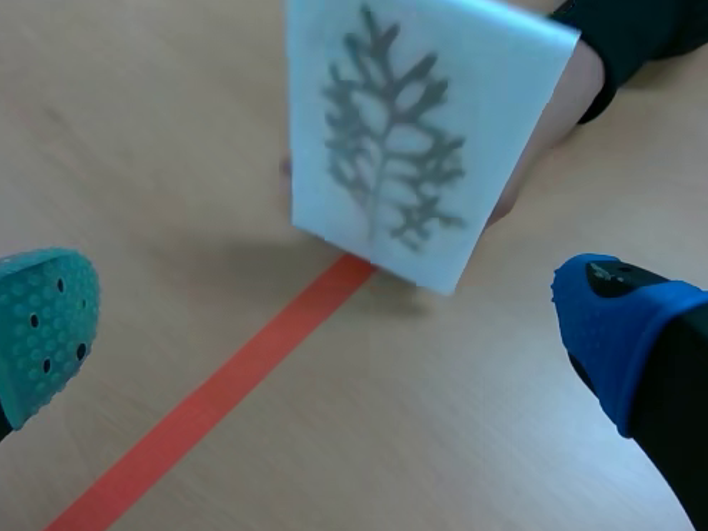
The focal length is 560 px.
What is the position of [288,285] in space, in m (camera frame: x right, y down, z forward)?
(-0.035, 0.011, 0.305)

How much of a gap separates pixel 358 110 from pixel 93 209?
0.659 feet

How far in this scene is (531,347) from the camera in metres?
0.283

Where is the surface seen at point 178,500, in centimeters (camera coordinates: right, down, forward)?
(-8.1, 10.8, 26.0)

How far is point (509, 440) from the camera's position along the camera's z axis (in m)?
0.264

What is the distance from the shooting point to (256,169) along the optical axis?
338mm

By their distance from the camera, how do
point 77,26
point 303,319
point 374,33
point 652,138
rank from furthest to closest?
point 77,26
point 652,138
point 303,319
point 374,33

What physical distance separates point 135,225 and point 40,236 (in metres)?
0.054

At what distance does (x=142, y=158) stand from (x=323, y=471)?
0.215m

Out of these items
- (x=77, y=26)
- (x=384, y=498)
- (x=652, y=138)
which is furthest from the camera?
(x=77, y=26)

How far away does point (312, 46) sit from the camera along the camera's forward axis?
19.0 cm

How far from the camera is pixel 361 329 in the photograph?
292 mm

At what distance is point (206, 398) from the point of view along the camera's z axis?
11.03 inches

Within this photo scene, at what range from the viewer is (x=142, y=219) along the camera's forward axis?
0.327m

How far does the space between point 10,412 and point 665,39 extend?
35.7 cm

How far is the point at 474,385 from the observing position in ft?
0.905

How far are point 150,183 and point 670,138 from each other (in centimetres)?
31.8

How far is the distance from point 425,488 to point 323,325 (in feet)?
0.308

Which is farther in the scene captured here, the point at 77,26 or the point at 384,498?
the point at 77,26

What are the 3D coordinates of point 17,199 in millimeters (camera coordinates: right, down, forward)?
(-199, -39, 337)

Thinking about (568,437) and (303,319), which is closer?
(568,437)

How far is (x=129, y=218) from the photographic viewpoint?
0.328m

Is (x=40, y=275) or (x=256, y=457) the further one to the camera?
(x=256, y=457)
